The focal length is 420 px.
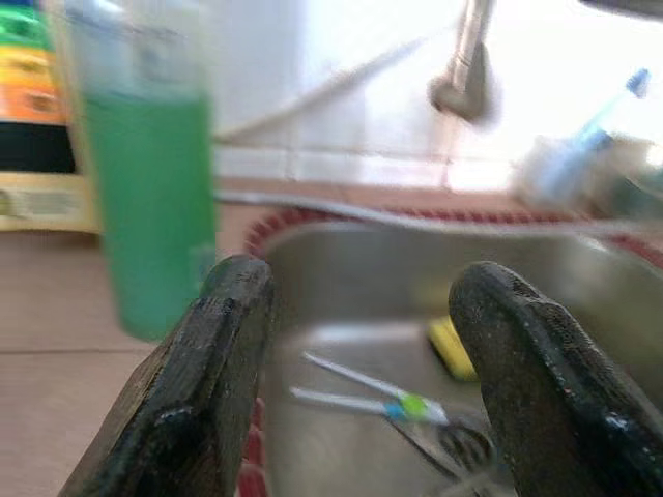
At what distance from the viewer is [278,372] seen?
40.7 cm

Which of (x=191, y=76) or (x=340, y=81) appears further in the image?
(x=340, y=81)

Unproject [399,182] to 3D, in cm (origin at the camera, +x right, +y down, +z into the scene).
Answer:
(7.7, -7.4, 49.9)

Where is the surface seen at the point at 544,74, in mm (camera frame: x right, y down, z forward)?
(231, -188, 460)

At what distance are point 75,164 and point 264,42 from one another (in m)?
0.223

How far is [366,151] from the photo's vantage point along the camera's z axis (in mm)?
472

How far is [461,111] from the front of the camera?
403 mm

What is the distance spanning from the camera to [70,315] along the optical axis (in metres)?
0.244

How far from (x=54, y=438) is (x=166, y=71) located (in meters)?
0.164

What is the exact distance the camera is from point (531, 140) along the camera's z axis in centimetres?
47.8

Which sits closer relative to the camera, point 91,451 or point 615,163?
point 91,451

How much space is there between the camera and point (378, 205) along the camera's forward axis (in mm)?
449

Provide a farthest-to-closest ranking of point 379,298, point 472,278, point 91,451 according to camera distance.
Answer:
point 379,298, point 472,278, point 91,451

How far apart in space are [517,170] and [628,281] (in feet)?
0.544

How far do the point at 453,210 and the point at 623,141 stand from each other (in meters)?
0.189

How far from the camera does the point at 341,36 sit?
0.407 meters

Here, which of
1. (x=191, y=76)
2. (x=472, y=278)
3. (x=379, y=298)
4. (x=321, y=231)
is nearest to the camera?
(x=472, y=278)

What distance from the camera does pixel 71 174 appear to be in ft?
0.842

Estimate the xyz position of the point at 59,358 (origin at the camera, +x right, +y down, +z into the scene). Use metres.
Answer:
(-0.145, 0.060, 0.218)

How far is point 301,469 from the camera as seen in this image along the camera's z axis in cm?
34.8

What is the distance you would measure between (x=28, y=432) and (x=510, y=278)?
0.687 feet

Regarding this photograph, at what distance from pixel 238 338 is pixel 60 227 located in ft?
0.860

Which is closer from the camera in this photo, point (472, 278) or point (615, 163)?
point (472, 278)
